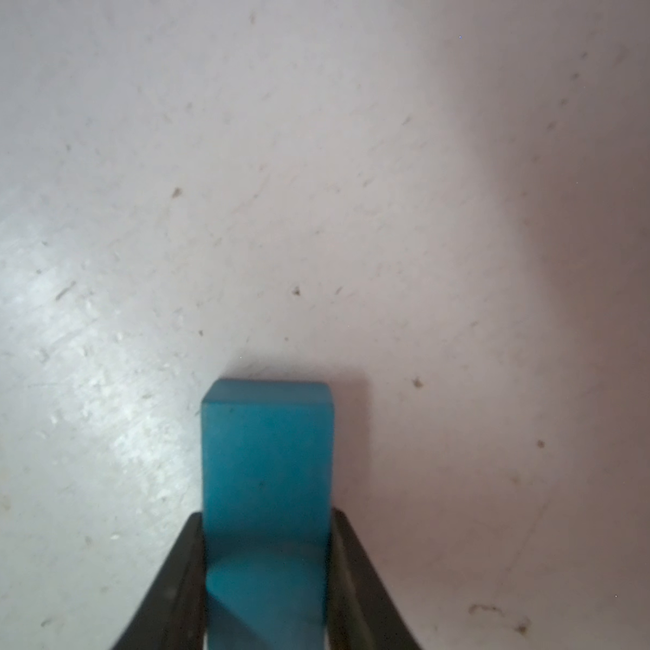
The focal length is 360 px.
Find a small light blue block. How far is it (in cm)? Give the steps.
Pixel: (267, 423)
Edges: (202, 514), (330, 514)
Apparent span = 330 − 202 = 128 px
Actual span ≈ 2.8 cm
Depth = focal length × actual span ÷ apparent span = 360 × 2.8 ÷ 128 = 7.9 cm
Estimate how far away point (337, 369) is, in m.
0.093
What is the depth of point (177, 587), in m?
0.068
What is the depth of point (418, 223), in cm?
8.7
